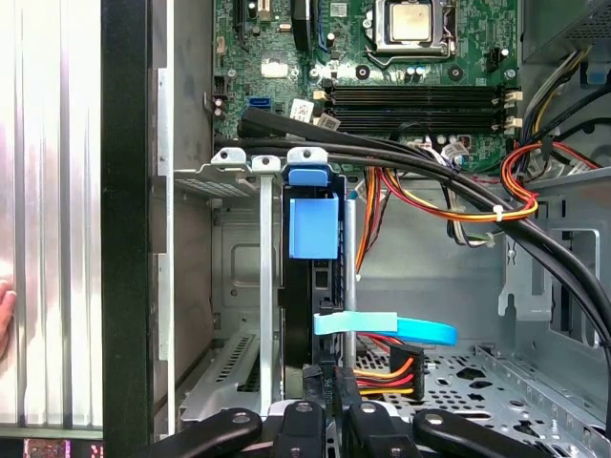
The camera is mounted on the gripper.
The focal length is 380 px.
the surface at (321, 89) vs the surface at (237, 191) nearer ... the surface at (237, 191)
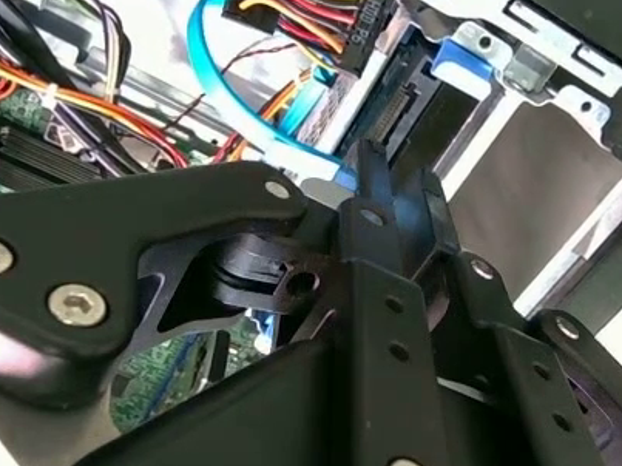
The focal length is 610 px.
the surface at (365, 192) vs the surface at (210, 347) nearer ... the surface at (365, 192)
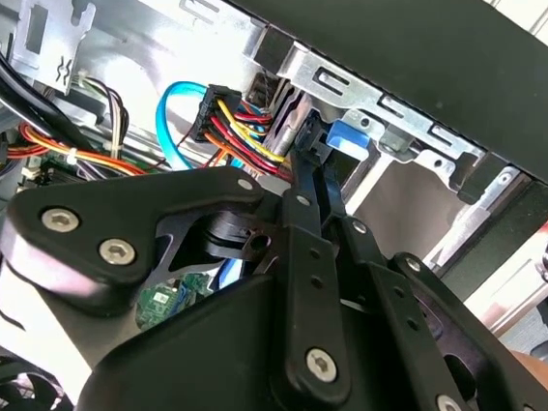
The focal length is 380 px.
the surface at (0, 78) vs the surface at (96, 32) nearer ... the surface at (0, 78)
